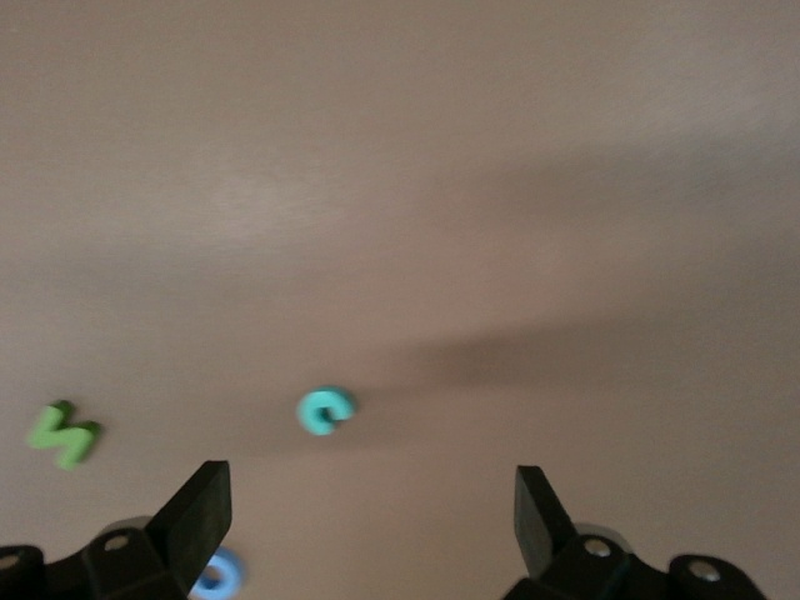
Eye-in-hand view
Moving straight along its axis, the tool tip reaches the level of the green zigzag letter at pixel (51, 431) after 0.11 meters.
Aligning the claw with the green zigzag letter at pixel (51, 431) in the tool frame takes 0.19 meters left and 0.02 meters down.
